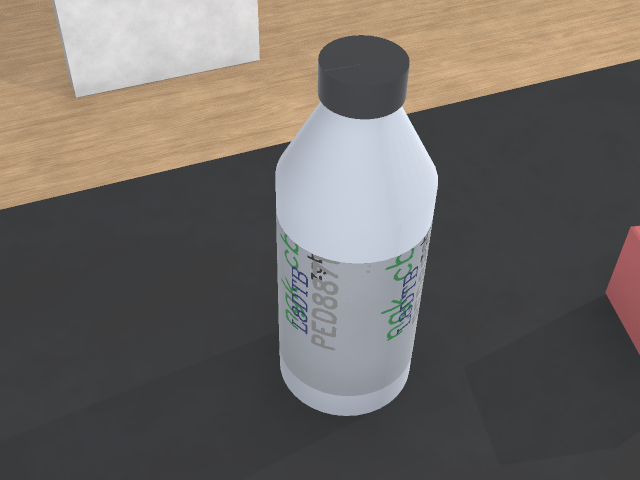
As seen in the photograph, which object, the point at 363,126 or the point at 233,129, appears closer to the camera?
the point at 363,126

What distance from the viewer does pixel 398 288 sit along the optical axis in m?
0.320

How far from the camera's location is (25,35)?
5.724 ft

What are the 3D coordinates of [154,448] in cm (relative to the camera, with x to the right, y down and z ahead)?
(-7.0, 8.8, 35.8)

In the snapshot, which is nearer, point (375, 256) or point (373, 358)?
point (375, 256)

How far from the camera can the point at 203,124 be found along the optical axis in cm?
154.4

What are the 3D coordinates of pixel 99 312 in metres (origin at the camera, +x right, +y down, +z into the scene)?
(-0.106, 0.035, 0.410)

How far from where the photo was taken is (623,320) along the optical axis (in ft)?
1.341

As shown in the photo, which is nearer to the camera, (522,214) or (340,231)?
(340,231)

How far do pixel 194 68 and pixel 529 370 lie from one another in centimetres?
135.7

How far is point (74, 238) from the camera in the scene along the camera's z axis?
446 mm

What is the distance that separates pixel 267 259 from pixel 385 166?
6.38 inches

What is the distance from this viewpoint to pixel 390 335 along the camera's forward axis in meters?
0.339

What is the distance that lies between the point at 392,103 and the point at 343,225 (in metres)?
0.045

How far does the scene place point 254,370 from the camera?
0.388 meters

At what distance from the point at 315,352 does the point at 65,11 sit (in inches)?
50.52

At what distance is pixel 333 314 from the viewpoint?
0.325m
